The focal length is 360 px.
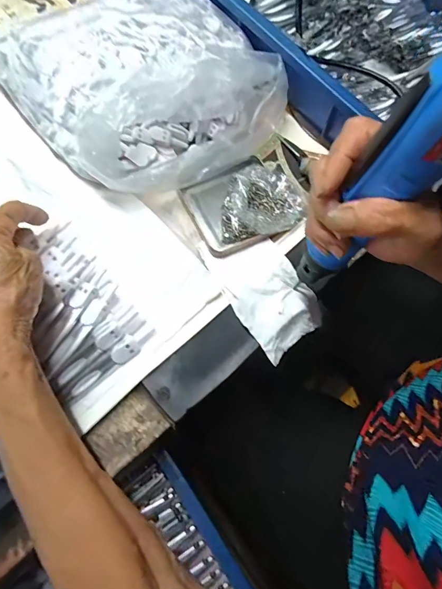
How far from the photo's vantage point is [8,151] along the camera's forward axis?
1.245 feet

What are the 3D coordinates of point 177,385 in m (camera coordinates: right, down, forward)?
(-0.036, 0.075, 0.307)

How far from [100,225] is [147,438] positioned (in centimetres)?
19.9

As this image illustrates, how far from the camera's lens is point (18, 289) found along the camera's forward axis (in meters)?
0.237

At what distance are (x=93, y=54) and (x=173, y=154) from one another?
130 millimetres

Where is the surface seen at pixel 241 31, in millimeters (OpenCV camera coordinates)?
(23, -299, 388)

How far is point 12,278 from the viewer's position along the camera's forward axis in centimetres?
23.8

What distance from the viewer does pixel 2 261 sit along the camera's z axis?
239 mm

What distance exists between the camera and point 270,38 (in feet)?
1.177

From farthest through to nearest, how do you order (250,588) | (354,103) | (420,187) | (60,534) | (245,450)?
(245,450) → (250,588) → (354,103) → (60,534) → (420,187)

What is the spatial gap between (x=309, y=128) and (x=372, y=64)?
124 mm

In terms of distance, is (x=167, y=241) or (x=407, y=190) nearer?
(x=407, y=190)

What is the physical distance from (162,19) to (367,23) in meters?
0.268

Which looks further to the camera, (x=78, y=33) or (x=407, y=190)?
(x=78, y=33)

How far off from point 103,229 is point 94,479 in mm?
220

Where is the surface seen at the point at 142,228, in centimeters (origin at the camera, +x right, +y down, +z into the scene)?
(-7.5, -6.4, 34.7)

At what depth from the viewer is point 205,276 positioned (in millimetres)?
331

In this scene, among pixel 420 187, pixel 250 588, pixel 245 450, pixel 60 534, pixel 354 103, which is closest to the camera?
pixel 420 187

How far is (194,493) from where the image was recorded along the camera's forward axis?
39.0 centimetres

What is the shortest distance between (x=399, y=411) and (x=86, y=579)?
268mm

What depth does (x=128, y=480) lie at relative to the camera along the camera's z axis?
43.6 cm

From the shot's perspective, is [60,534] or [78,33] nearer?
[60,534]

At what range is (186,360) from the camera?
313 mm
